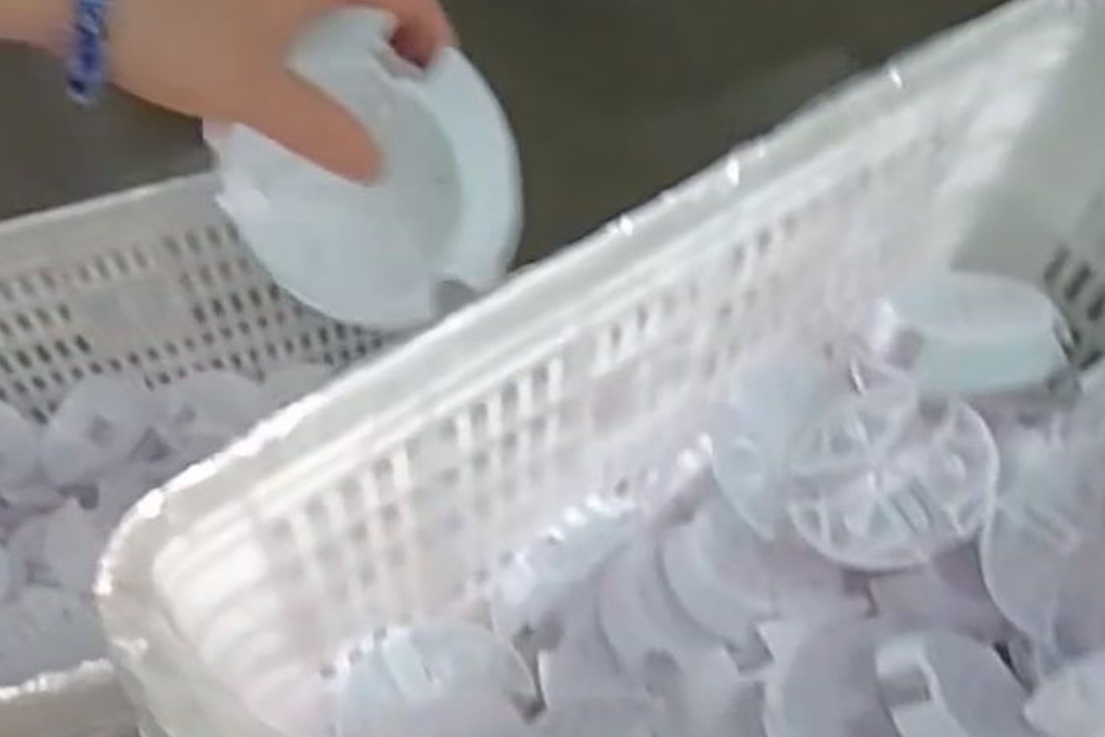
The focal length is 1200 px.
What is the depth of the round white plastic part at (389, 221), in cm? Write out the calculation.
Opposite edges: (295, 39), (493, 287)
True size ≈ 11.1 cm
Size in the image = sqrt((493 - 295)^2 + (287 - 39)^2) = 317 px
Depth = focal length * true size / size in the image = 1200 * 11.1 / 317 = 42.0 cm
